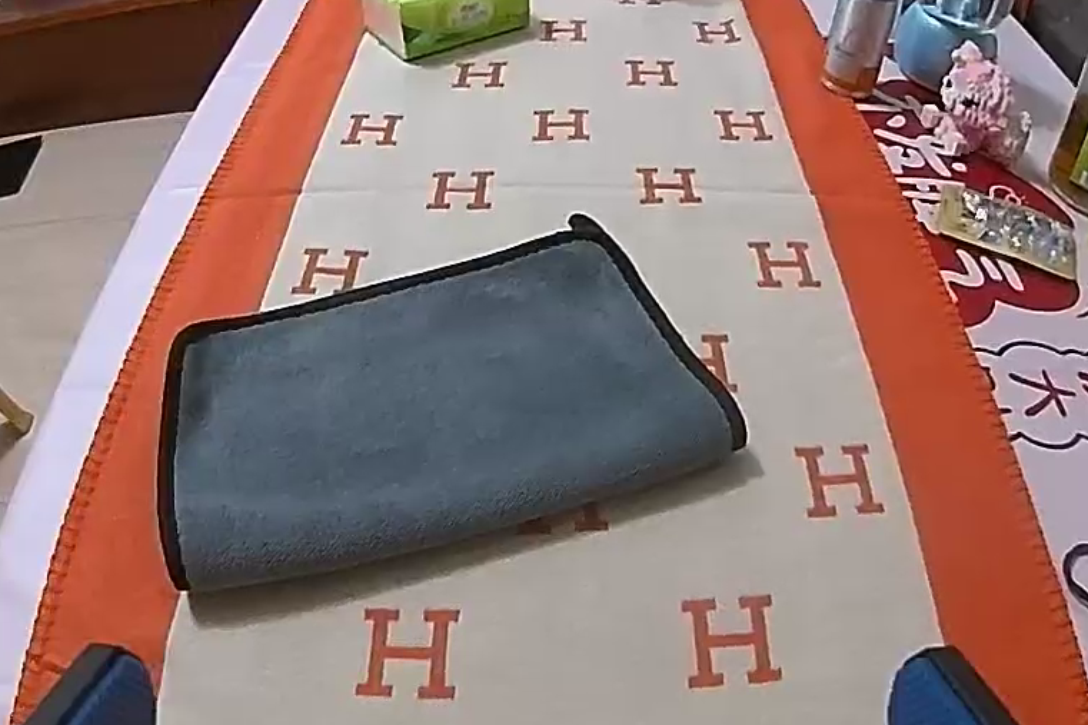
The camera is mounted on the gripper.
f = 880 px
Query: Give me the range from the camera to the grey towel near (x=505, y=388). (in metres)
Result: about 0.479 m
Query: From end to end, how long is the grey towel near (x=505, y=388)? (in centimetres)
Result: about 29.3 cm
